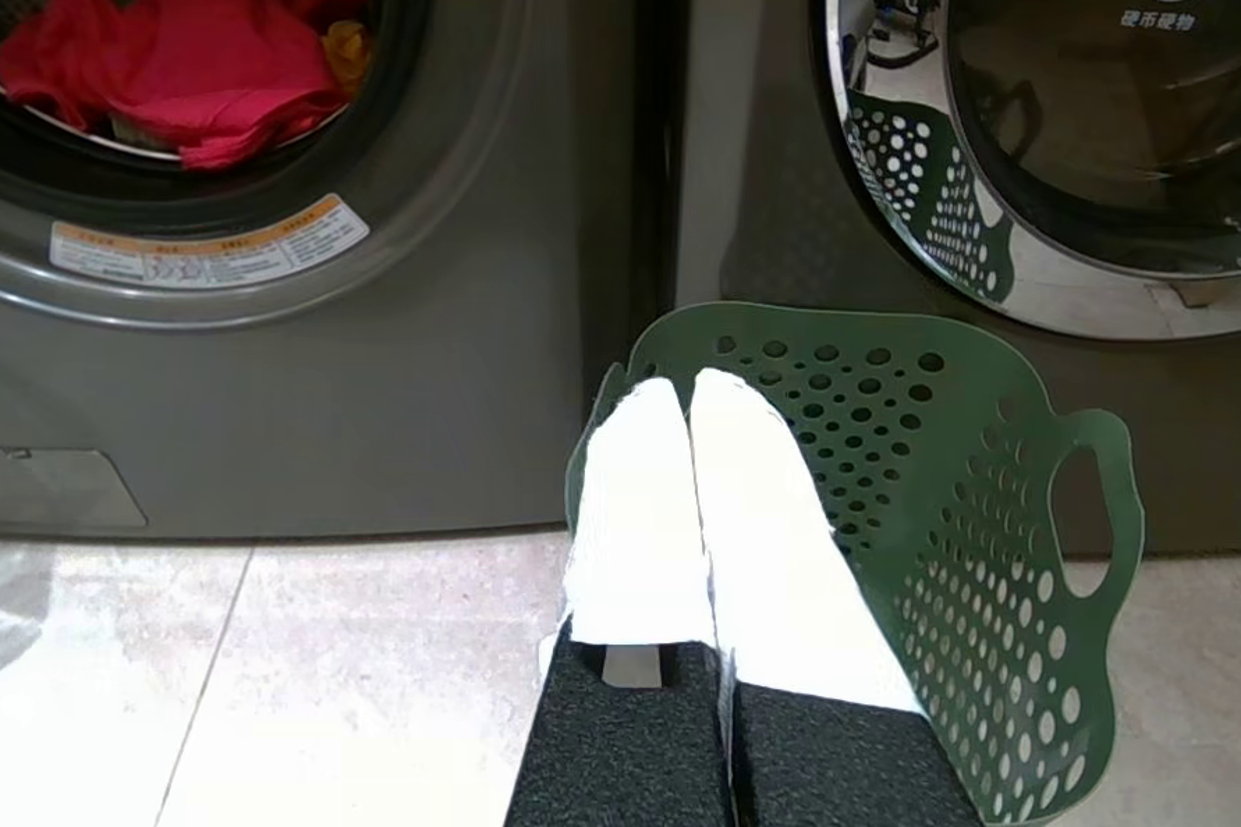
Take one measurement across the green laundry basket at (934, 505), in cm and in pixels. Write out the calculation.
Real span: about 34.7 cm
Edges: (737, 304), (1109, 683)
Span in pixels = sqrt((1109 - 737)^2 + (683 - 304)^2) = 531 px
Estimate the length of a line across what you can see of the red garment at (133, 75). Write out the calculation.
Real span: about 23.5 cm
Edges: (16, 104), (318, 31)
Span in pixels = sqrt((318 - 16)^2 + (104 - 31)^2) = 311 px
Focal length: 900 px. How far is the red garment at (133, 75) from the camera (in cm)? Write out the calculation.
Depth = focal length * real span / span in pixels = 900 * 23.5 / 311 = 68.0 cm
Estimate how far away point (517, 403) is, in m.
0.768
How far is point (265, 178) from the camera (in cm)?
64.9
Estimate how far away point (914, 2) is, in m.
0.493
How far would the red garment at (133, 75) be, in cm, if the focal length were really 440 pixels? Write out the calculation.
Depth = focal length * real span / span in pixels = 440 * 23.5 / 311 = 33.2 cm
